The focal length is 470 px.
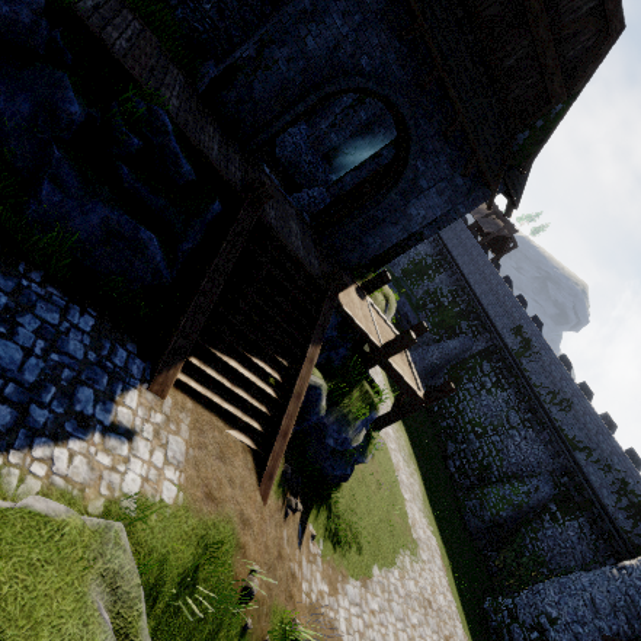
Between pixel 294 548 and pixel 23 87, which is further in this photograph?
pixel 294 548

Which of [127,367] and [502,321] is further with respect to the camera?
[502,321]

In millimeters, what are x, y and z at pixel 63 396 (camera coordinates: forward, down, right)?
(6063, 986, -3279)

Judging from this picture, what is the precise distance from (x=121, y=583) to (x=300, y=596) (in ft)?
21.7

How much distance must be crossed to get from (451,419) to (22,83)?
3354cm

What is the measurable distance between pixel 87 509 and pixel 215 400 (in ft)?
10.9

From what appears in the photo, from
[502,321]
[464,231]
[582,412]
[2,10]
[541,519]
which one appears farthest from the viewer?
[464,231]

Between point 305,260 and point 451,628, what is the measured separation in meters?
15.7

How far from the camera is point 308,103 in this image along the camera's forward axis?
11107mm

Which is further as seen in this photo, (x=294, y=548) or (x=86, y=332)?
(x=294, y=548)

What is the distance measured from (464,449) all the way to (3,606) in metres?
32.8

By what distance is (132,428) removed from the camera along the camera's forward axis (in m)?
6.79

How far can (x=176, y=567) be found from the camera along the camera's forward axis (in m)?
6.42

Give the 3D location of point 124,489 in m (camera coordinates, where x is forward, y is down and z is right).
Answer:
(6.09, 2.22, -2.55)

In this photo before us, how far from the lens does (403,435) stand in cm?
2611

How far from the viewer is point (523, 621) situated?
21.5 m

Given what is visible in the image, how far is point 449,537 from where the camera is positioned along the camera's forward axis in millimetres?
23654

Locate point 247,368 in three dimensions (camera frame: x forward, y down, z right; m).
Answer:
(9.45, 1.00, -1.45)

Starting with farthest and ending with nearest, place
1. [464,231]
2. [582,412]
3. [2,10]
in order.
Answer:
[464,231]
[582,412]
[2,10]

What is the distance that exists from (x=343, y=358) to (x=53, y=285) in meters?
7.57

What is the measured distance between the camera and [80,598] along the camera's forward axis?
175 inches

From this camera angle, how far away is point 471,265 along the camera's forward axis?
42676 mm

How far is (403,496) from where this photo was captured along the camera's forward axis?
20.7m
